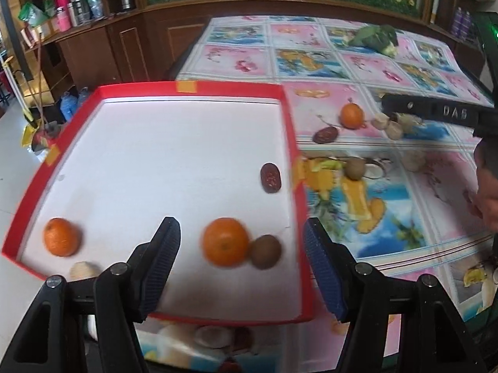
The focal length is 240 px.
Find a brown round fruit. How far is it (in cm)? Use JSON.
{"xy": [264, 251], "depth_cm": 15.7}
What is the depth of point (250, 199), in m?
0.207
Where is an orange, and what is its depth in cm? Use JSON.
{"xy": [225, 236], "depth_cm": 15.2}
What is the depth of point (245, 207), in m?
0.202
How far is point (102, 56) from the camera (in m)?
1.203
